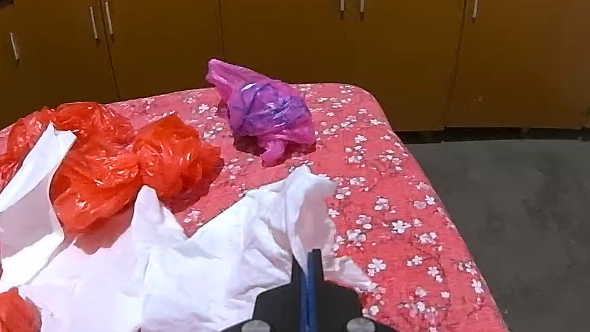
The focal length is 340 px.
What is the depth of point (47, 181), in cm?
17.9
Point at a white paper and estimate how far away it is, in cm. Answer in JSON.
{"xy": [20, 219], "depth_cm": 17.6}
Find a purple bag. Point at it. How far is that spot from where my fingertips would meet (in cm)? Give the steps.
Where the fingertips would meet: at (308, 272), depth ≈ 12.9 cm
Purple bag: at (265, 108), depth ≈ 26.7 cm
Ahead = object depth - fingertip depth = 26.7 - 12.9 = 13.8 cm
Right of the fingertips ≈ -3.3 cm
Down from the fingertips ≈ -9.1 cm
Straight-line distance = √(ahead² + right² + down²) = √(13.8² + (-3.3)² + (-9.1)²) = 16.9 cm
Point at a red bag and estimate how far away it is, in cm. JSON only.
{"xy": [175, 159], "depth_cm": 22.6}
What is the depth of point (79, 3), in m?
0.798
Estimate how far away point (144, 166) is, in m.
0.214
